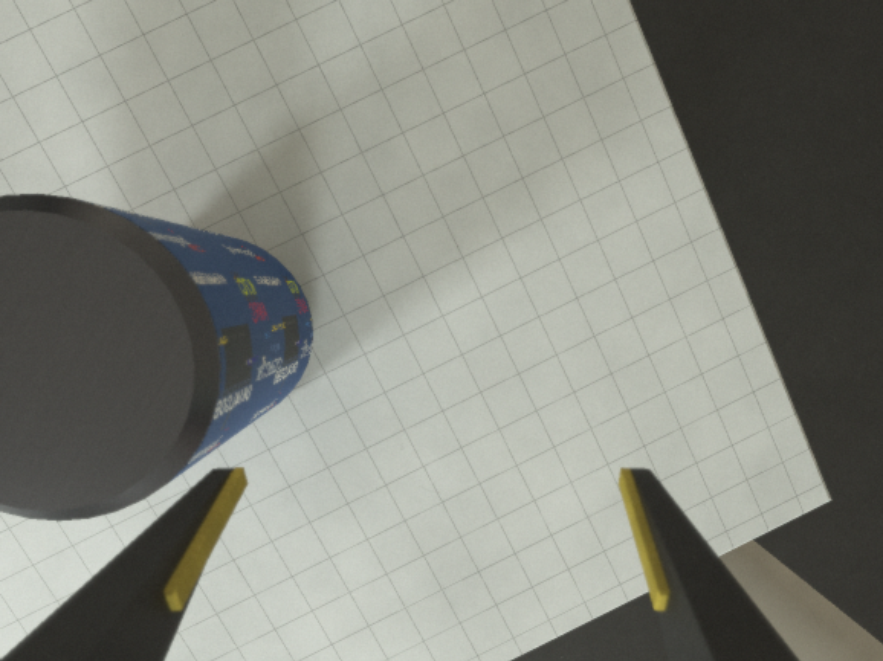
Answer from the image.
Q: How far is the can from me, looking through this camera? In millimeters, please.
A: 130
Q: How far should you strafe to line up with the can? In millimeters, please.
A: 68 left
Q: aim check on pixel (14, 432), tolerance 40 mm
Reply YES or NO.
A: NO
